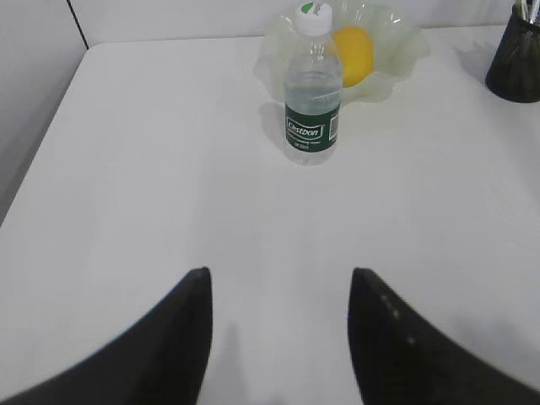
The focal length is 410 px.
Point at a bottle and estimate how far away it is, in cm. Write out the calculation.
Pixel: (314, 73)
Opposite edges: (284, 84), (342, 84)
Size in pixels = 342 - 284 = 58 px
Physical size ≈ 5.6 cm
Depth = focal length * physical size / size in pixels = 410 * 5.6 / 58 = 39.6 cm
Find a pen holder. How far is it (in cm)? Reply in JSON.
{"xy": [512, 78], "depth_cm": 51.6}
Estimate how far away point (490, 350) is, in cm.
33.6
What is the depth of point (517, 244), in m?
0.398
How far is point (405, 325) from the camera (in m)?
0.086
